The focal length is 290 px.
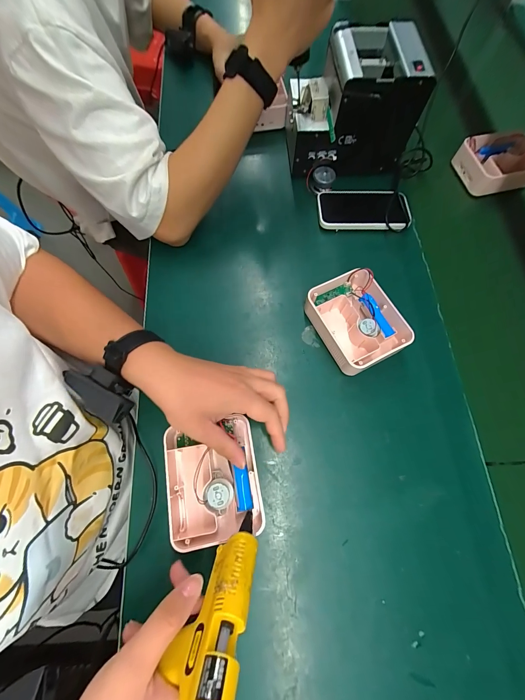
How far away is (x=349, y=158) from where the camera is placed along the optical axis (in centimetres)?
47.5

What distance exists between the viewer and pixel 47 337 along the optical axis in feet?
1.064

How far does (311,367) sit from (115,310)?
0.260 m

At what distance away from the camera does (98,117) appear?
1.066 ft

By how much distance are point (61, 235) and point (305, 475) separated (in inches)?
35.85

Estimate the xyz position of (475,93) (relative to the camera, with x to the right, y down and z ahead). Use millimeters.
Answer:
(705, -851, 949)

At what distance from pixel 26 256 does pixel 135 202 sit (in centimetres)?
14.2

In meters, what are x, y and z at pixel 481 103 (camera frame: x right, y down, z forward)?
(0.732, -0.827, 0.959)

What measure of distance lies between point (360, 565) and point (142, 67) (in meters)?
1.481

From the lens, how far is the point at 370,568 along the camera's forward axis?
0.323m

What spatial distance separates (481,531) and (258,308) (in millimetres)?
389

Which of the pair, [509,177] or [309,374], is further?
[509,177]

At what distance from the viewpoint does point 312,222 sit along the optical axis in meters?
0.483

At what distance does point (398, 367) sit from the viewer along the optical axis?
40.0cm

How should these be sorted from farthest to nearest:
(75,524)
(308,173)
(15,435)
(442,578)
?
1. (308,173)
2. (442,578)
3. (75,524)
4. (15,435)

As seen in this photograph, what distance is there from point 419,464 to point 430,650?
183 millimetres

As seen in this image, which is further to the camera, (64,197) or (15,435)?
(64,197)

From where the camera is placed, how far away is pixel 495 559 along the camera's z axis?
1.073 feet

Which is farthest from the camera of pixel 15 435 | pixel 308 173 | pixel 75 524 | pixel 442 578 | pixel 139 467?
pixel 139 467

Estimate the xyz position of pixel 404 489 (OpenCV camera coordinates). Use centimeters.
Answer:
(17.3, 17.1, 35.0)

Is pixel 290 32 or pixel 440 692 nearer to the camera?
pixel 440 692

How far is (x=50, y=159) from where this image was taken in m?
0.461

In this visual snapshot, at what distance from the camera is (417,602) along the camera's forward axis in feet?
1.033
